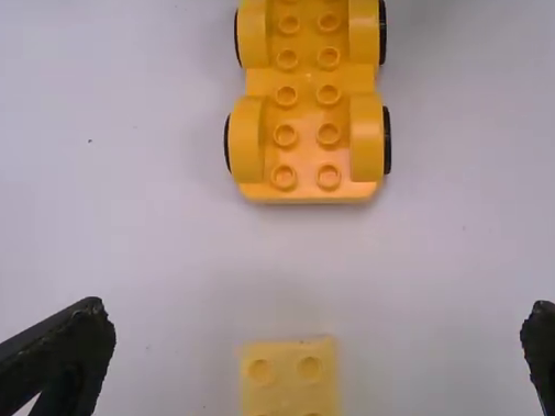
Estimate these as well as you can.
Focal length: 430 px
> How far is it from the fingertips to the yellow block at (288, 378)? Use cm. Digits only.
5.6
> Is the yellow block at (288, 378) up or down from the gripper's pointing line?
down
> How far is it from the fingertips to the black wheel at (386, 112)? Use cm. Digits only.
9.0
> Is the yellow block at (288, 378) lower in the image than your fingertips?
yes
